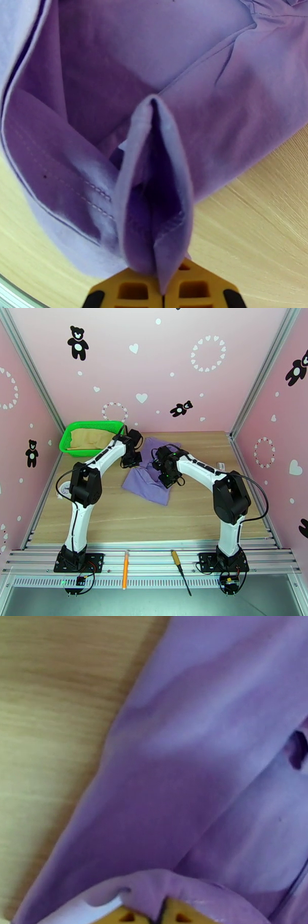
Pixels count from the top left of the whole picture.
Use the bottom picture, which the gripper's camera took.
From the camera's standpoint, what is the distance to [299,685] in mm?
133

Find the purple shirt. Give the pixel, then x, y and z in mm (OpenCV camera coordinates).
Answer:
(236, 716), at (38, -24, 136)

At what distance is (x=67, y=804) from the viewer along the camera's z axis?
14.8 centimetres

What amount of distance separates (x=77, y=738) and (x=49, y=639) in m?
0.048

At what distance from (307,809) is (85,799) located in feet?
0.437

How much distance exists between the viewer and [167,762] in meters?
0.140

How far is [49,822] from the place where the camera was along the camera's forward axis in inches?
5.90

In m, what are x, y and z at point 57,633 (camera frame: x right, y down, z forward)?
(-0.043, -0.061, 0.122)

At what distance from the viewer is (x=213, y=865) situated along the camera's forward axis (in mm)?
173

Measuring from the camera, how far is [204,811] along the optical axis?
155 mm

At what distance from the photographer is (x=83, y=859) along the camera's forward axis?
0.149 metres

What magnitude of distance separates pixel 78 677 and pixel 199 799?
0.269 ft

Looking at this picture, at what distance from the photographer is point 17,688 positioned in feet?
0.414

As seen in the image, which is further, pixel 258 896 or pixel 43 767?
pixel 258 896

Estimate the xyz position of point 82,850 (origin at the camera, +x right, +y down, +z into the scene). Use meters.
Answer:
(-0.036, 0.041, 0.148)

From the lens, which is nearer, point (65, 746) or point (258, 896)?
point (65, 746)

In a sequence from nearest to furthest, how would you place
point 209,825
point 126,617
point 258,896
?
1. point 126,617
2. point 209,825
3. point 258,896

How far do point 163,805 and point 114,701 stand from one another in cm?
5.4
